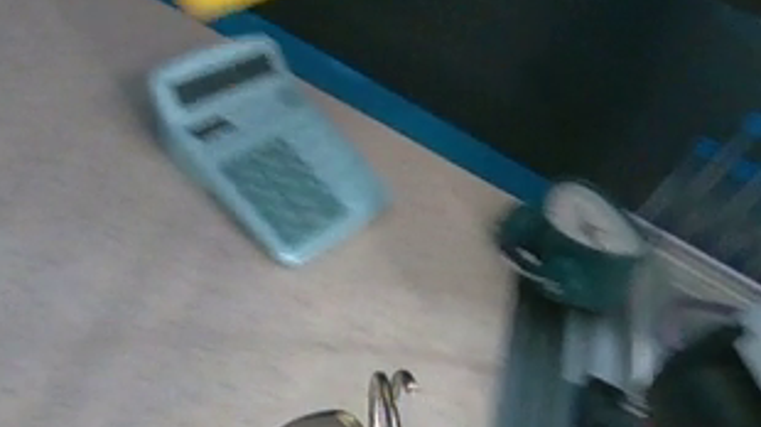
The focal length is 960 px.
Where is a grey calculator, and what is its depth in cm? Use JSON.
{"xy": [241, 131], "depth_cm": 60.5}
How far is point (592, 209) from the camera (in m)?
0.694
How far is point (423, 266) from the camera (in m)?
0.631
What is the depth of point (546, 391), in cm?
60.4
